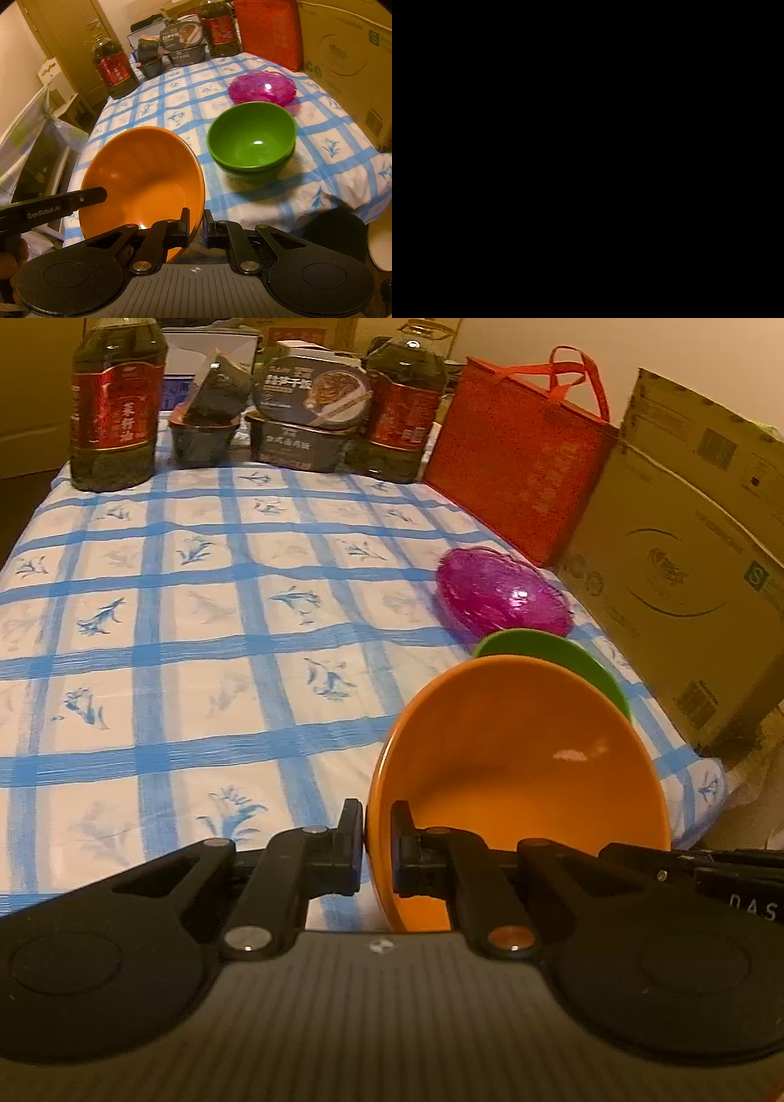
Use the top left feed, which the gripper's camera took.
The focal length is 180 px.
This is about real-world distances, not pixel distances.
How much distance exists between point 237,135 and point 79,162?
52.7 cm

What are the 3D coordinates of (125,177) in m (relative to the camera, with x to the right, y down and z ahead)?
(-0.077, 0.011, 0.191)

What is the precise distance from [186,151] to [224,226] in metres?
0.07

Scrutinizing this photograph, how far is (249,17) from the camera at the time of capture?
510mm

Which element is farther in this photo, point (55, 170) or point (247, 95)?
point (55, 170)

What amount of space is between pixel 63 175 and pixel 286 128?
1.11m

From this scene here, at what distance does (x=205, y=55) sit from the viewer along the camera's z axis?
30.50 inches

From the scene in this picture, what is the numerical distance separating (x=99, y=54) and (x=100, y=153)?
0.69m

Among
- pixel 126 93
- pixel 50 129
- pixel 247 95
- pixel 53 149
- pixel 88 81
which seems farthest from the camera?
pixel 88 81

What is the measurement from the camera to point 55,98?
138.8 centimetres

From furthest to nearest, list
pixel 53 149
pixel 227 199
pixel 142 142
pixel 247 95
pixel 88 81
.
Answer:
1. pixel 88 81
2. pixel 53 149
3. pixel 247 95
4. pixel 227 199
5. pixel 142 142

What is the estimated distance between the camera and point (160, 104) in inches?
23.11

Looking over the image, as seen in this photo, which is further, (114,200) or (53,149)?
(53,149)

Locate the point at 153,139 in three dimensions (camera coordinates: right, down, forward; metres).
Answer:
(-0.038, -0.027, 0.166)

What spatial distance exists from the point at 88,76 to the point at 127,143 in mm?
2304

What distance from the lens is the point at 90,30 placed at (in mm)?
1314

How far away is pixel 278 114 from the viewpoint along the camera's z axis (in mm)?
289

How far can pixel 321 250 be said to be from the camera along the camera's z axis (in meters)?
0.06

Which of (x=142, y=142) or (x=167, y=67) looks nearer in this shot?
(x=142, y=142)

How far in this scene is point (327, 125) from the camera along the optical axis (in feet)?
1.12

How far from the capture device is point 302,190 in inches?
11.14

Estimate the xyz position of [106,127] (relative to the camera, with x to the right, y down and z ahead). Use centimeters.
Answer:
(-33.8, -15.5, 62.5)

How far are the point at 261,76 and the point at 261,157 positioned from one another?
0.29 metres
